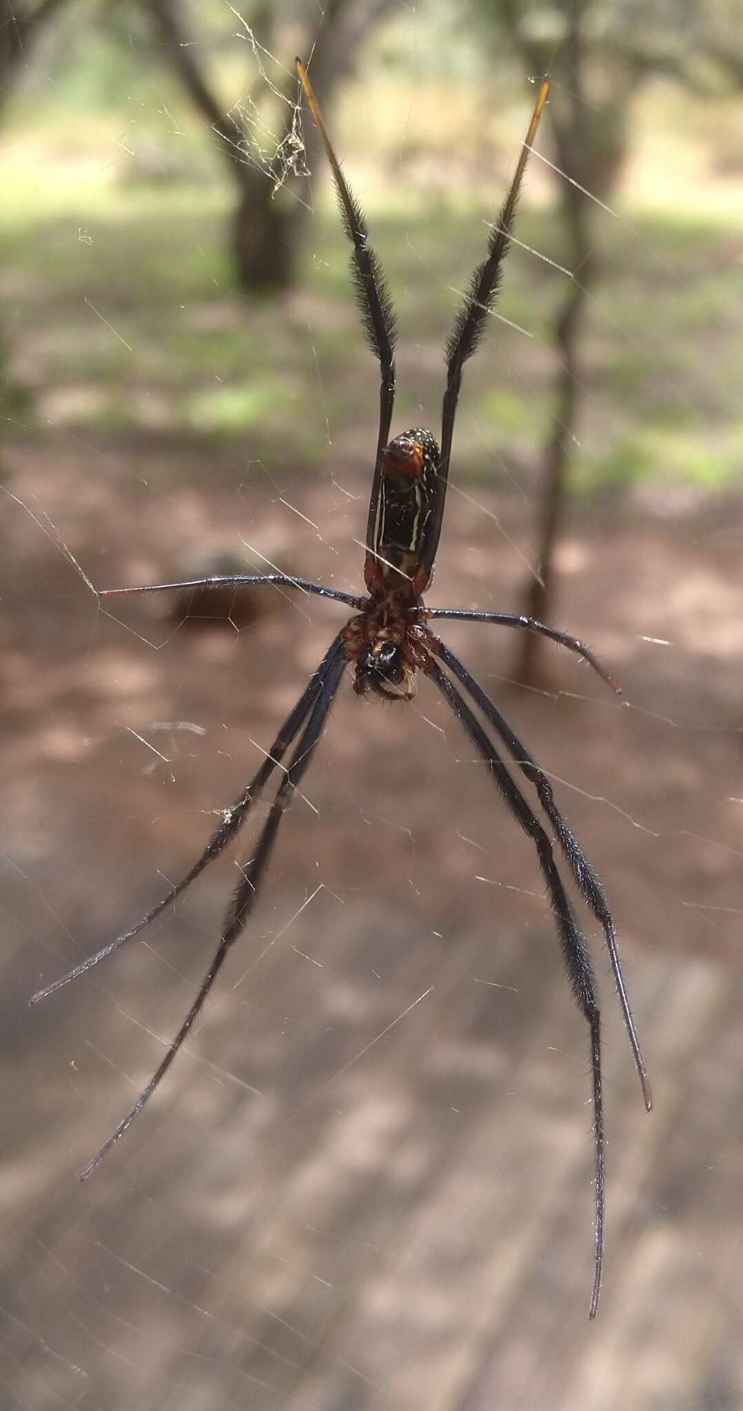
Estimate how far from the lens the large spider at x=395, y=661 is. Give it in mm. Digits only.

154

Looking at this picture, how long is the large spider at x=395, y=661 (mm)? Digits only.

118

